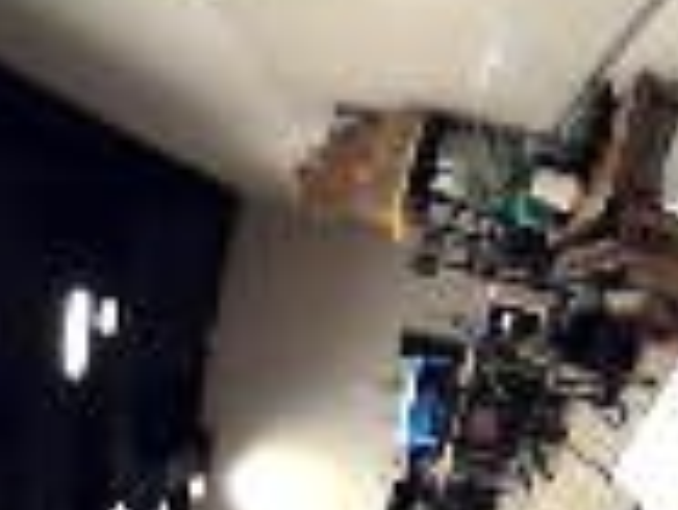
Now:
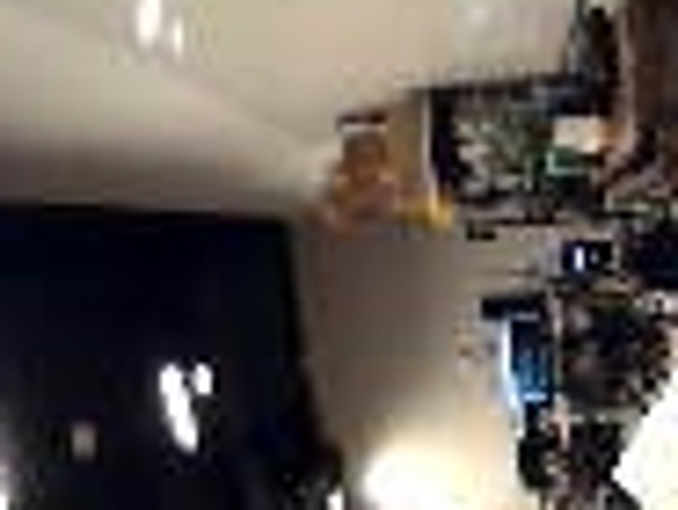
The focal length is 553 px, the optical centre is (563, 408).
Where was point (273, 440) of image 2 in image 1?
[154, 403]
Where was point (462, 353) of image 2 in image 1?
[366, 382]
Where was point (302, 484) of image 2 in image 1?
[171, 457]
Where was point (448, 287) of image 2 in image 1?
[372, 314]
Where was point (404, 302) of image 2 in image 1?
[323, 315]
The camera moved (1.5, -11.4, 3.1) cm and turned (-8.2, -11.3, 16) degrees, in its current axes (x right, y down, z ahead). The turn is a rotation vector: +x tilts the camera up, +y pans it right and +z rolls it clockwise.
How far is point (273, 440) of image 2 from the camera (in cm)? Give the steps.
Same point in image 1: (154, 403)
Lens distortion: too large to triangulate
Estimated depth ≈ 548.7 cm
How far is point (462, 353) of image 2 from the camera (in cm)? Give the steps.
Same point in image 1: (366, 382)
Lens distortion: too large to triangulate
Estimated depth ≈ 606.6 cm
